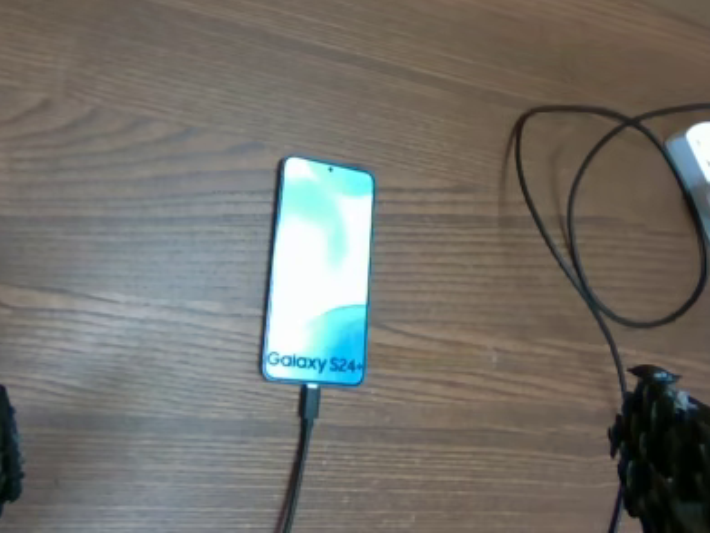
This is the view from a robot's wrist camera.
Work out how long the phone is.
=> Best guess, 0.155 m.
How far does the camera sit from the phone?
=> Maybe 0.422 m.
